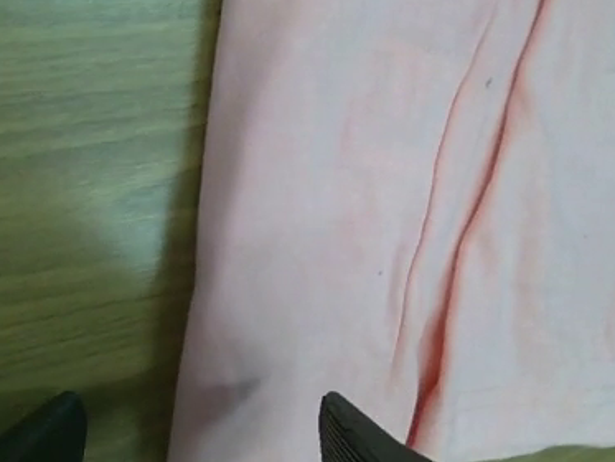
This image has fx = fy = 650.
- gripper lateral delta to the cloth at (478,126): Right: 7.9 cm
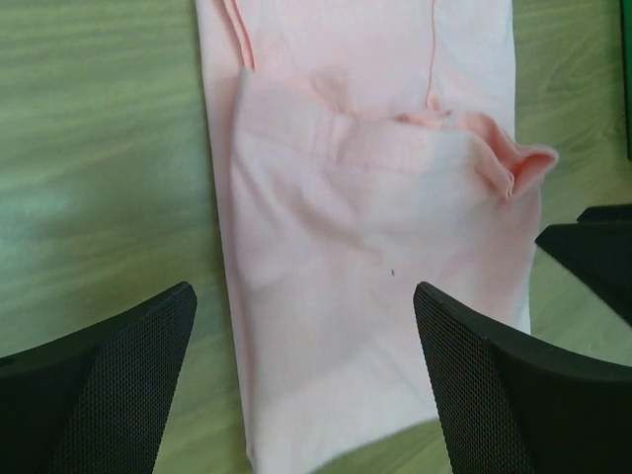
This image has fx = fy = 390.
- gripper lateral delta to the cloth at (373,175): Right: 4.0 cm
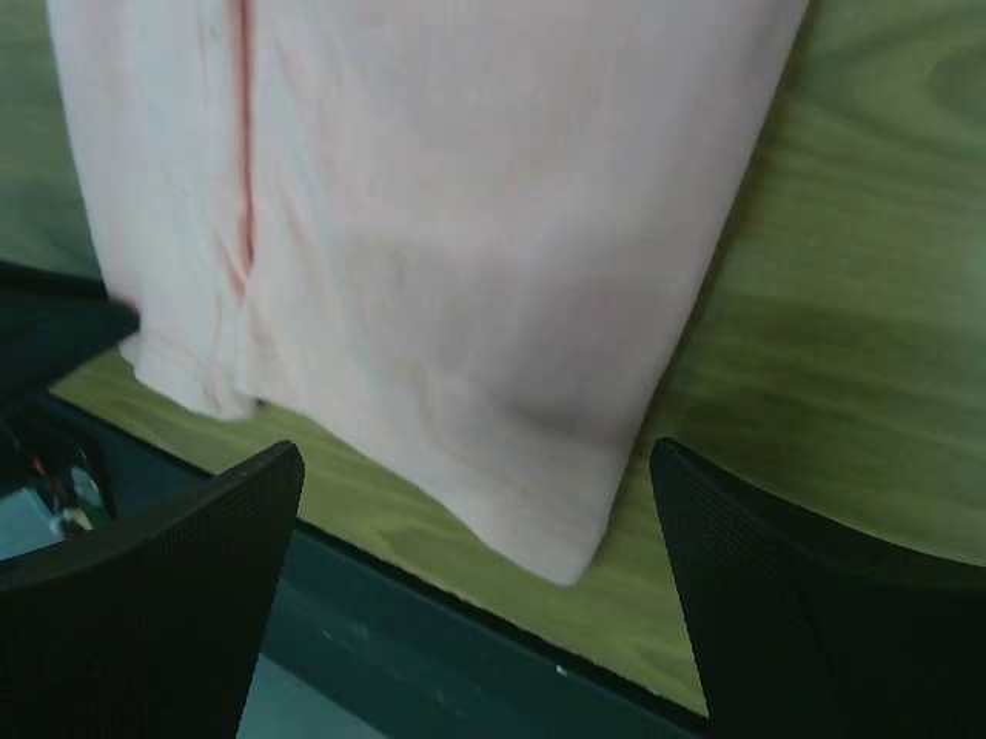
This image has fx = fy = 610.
- gripper lateral delta to the cloth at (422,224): Left: 1.4 cm
